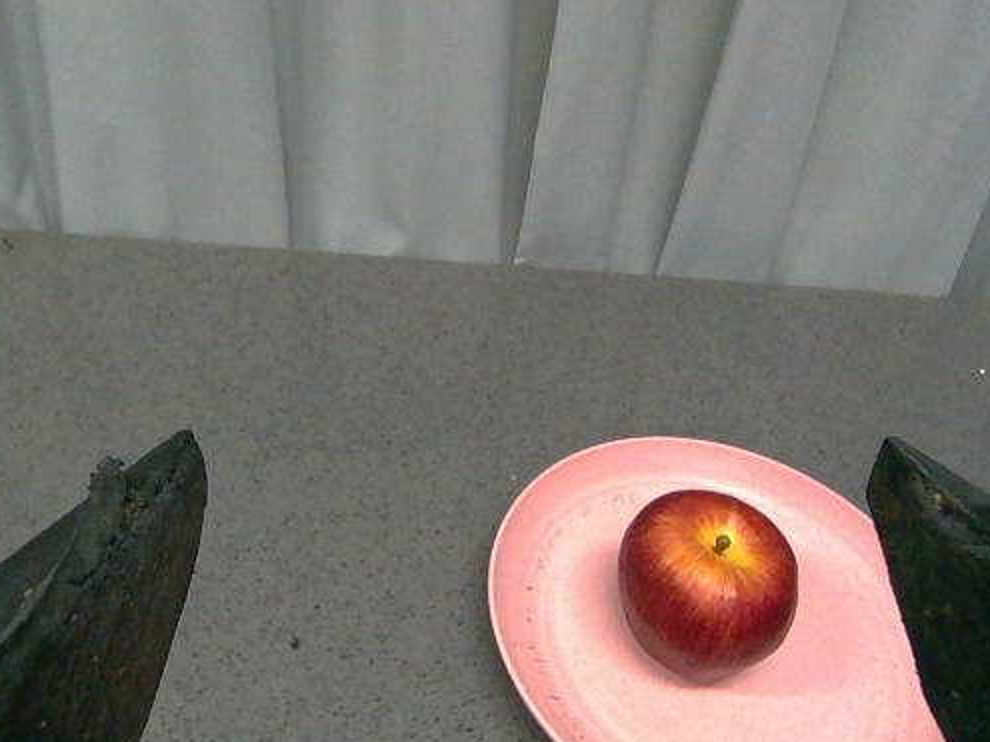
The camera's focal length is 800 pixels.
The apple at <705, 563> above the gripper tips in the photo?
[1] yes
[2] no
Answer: 2
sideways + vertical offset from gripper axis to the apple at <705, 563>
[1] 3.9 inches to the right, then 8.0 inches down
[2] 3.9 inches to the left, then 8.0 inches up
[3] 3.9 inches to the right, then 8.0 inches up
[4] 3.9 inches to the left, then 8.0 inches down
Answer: 1
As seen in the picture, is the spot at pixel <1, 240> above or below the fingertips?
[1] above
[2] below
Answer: 1
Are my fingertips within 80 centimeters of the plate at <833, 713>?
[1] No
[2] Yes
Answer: 2
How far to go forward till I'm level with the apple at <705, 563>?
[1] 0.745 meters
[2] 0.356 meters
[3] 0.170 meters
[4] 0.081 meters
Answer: 3
